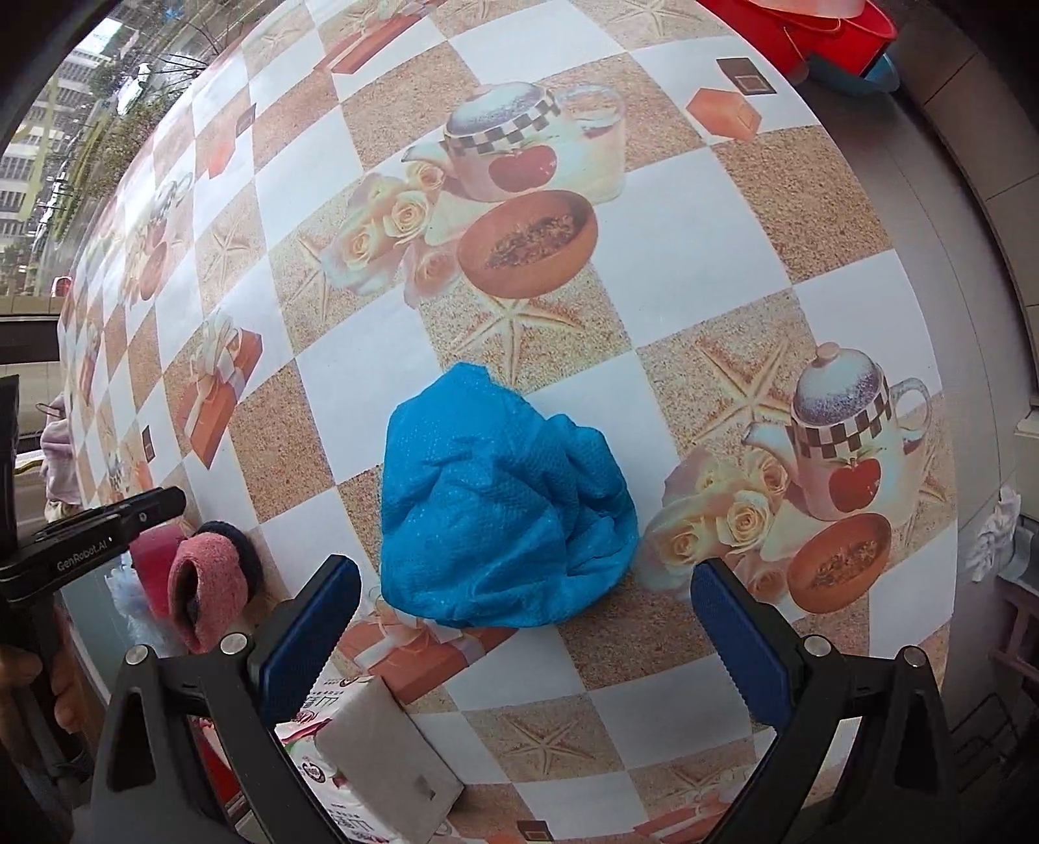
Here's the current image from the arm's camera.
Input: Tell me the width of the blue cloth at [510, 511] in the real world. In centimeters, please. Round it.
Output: Something like 7 centimeters.
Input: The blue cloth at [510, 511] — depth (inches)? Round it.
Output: That's 4 inches.
